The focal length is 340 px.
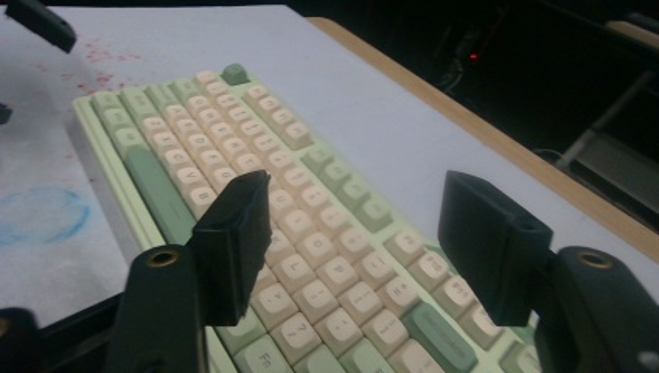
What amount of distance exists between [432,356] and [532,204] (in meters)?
0.228

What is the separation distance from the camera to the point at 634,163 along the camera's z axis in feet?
4.042

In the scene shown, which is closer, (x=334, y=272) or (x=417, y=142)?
(x=334, y=272)

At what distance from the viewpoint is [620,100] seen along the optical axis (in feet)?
3.986

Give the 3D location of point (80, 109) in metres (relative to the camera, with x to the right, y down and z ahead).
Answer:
(-0.174, -0.055, 0.235)

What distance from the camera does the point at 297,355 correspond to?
0.481ft

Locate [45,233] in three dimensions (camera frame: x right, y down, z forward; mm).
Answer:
(-157, 26, 186)

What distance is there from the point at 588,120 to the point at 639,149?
19.6cm

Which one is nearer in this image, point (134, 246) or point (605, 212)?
point (134, 246)

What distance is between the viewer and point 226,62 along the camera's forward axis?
371 mm

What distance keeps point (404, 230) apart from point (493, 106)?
5.517 feet

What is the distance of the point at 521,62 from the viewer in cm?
149.3

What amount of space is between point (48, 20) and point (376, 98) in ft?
0.978

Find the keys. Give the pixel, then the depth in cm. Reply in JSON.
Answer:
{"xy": [235, 156], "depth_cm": 22.6}

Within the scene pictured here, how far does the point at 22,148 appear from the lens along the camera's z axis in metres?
0.223

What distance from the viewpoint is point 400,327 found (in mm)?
163

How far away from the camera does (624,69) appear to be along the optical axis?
120.6cm

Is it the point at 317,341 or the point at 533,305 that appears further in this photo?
the point at 317,341
